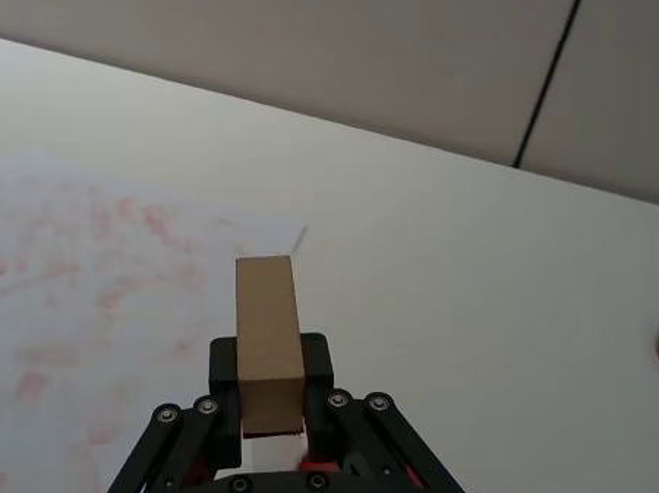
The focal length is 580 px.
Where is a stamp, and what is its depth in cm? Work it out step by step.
Pixel: (271, 326)
Opposite edges: (266, 256), (273, 432)
Apparent size = √((273 - 266)² + (432 - 256)²) = 176 px
Real size ≈ 5.0 cm
Depth = focal length · real size / apparent size = 580 · 5.0 / 176 = 16.5 cm
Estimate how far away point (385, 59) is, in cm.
46.8
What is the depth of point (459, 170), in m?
0.42
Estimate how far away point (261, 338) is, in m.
0.16
